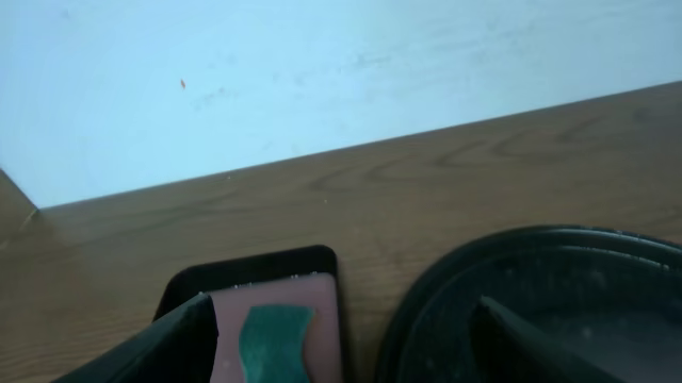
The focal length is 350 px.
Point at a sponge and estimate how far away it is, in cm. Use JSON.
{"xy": [275, 325], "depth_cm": 32.1}
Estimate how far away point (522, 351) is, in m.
0.07
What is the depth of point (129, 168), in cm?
59.2
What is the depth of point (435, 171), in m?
0.52
